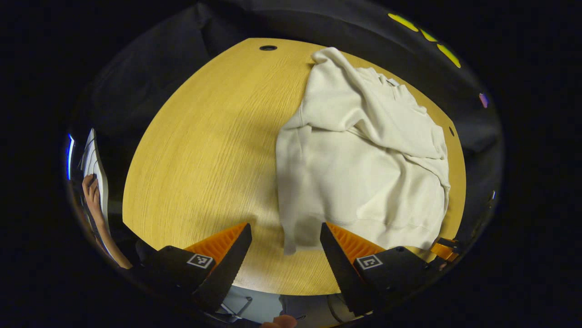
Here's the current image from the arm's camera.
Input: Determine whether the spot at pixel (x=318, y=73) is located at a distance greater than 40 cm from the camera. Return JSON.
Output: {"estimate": false}
